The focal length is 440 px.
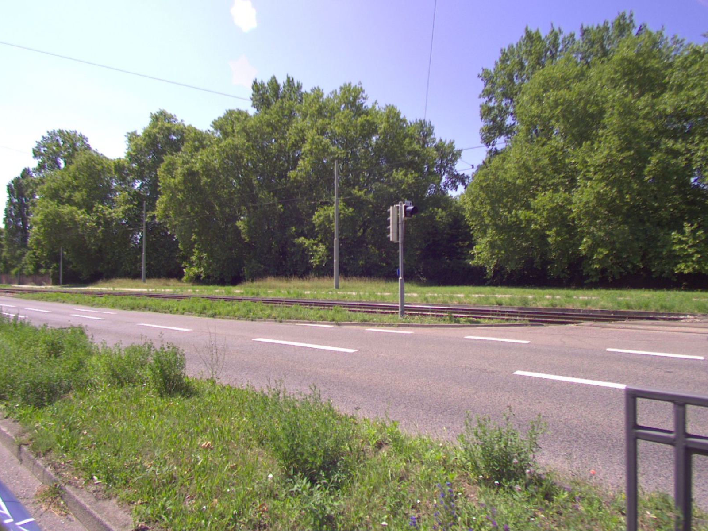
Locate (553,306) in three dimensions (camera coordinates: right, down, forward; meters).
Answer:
(8.08, 1.62, 18.22)

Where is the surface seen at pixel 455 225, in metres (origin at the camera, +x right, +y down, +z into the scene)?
(12.44, -4.75, 54.44)

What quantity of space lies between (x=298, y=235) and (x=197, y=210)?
11.8 metres

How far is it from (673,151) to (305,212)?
33.7 meters

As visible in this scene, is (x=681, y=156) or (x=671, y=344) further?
(x=681, y=156)

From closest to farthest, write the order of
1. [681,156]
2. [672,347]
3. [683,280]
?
1. [672,347]
2. [681,156]
3. [683,280]

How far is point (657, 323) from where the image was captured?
13.0 m

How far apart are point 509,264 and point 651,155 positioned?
14016mm

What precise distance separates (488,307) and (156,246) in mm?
54407

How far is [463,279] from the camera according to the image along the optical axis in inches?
2005

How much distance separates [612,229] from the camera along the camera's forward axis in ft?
111

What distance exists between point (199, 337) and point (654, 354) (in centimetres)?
983

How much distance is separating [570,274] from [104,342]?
44.4 m

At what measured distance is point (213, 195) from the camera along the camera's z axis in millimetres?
49191

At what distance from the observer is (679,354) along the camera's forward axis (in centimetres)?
830

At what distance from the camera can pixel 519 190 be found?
37.6m

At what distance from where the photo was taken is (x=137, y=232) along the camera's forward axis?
59.7 meters

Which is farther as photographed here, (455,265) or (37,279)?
(37,279)

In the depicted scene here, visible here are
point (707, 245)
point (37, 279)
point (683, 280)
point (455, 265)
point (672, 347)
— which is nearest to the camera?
point (672, 347)

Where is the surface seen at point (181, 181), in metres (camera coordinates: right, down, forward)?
(-18.65, -8.80, 47.10)

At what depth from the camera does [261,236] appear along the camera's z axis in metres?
47.6

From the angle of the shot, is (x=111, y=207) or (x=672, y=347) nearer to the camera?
(x=672, y=347)

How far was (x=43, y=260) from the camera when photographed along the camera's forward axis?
7410cm
